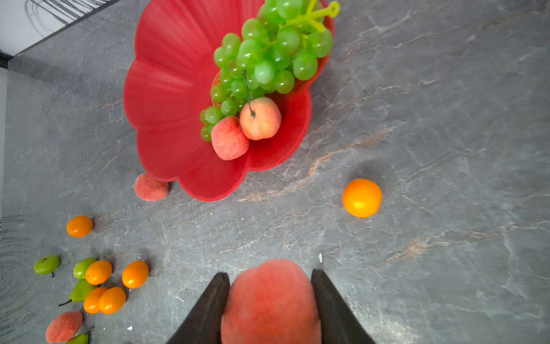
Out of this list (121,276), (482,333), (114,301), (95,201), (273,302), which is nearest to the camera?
(273,302)

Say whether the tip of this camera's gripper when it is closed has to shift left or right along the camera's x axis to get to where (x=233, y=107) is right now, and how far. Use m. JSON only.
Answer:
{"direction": "left", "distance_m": 0.038}

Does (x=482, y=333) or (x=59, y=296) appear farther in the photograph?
(x=59, y=296)

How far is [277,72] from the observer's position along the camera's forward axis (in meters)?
0.17

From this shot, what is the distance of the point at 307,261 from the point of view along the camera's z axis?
207mm

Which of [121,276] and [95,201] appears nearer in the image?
[121,276]

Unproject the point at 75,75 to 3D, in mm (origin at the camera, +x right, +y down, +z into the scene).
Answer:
(-386, -179, 384)

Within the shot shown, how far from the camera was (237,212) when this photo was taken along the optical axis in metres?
0.24

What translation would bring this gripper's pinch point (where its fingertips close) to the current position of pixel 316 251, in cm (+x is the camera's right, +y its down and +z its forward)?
(5.2, 2.9, 11.0)

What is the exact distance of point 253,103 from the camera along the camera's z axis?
18.4 cm

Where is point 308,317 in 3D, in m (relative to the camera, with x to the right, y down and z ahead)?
(0.015, 0.051, 0.072)

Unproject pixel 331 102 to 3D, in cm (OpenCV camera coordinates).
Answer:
(6.7, -6.8, 20.5)

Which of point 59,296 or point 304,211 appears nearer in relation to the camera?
point 304,211

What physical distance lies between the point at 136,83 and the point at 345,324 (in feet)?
1.02

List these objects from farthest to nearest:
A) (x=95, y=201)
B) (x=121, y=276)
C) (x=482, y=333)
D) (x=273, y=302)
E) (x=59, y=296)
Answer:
(x=59, y=296) → (x=95, y=201) → (x=121, y=276) → (x=482, y=333) → (x=273, y=302)

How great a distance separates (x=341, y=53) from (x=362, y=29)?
0.03 m

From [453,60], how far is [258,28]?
0.17 meters

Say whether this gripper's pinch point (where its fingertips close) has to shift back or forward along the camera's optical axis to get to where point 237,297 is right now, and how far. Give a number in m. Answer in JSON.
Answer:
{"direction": "back", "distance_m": 0.017}

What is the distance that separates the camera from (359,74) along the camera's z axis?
19.6 cm

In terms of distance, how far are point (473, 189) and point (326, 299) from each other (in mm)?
176

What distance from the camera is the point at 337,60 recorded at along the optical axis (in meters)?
0.20

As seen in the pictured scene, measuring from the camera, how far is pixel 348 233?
19.4 centimetres

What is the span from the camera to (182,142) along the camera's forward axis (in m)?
0.25

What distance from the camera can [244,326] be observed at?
69 mm

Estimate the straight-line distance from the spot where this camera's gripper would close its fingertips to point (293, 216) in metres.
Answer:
0.12

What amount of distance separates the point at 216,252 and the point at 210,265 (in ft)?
0.06

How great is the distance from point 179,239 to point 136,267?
0.233 feet
